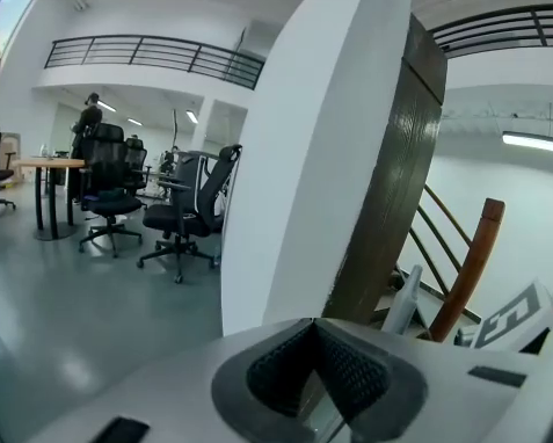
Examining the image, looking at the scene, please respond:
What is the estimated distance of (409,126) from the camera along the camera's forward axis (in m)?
0.206

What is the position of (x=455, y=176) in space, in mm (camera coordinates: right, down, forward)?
(2686, -766, 1815)

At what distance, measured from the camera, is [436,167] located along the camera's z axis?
84.27 inches

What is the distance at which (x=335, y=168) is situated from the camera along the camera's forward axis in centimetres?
20.0

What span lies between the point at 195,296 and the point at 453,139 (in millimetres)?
3983

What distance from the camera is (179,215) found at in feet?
4.178

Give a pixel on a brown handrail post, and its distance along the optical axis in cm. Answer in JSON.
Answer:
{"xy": [470, 268], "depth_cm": 73.8}

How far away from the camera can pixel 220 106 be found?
377.1 cm

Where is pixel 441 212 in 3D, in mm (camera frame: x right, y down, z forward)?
(2537, -184, 1998)

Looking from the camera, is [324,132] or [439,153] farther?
[439,153]

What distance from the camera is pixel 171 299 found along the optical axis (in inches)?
45.83

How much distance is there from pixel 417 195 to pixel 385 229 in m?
0.095

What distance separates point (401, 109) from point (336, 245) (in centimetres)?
22.9

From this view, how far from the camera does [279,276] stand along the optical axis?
0.222 meters

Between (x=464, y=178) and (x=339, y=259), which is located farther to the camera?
(x=464, y=178)

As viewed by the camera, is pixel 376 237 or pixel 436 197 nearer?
pixel 376 237

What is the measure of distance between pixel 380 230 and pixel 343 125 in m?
0.164

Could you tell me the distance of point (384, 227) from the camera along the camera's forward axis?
0.241m
